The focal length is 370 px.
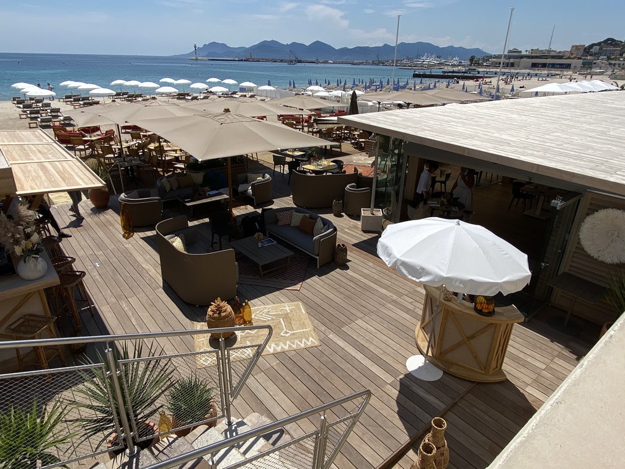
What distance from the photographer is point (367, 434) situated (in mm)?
4262

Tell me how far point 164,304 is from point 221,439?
344cm

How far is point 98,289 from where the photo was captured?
6.88m

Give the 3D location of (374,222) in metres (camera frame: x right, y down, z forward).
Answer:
(1.58, -0.31, 9.59)

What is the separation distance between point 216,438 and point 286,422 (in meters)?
1.87

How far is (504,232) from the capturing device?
975 centimetres

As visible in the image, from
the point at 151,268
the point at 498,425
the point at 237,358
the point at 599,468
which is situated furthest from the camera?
the point at 151,268

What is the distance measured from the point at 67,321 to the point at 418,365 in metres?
5.47

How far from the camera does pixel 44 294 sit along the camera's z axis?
485cm

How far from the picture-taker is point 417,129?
26.6 ft

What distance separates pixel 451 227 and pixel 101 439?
14.2 ft

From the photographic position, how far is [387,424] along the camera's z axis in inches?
173

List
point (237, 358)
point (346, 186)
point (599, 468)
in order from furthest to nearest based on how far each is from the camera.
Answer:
point (346, 186) > point (237, 358) > point (599, 468)

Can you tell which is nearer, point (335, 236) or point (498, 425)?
point (498, 425)

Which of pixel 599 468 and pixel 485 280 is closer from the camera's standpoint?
pixel 599 468

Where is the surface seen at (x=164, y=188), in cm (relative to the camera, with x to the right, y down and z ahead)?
(-419, -129, 1058)

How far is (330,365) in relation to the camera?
207 inches

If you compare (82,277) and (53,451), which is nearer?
(53,451)

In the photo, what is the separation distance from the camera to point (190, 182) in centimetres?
1115

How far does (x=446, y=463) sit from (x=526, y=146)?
563 centimetres

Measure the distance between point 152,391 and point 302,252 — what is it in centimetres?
519

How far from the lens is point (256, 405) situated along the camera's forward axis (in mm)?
4586

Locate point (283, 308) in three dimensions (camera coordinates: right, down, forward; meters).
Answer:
(-0.50, 1.28, 6.51)
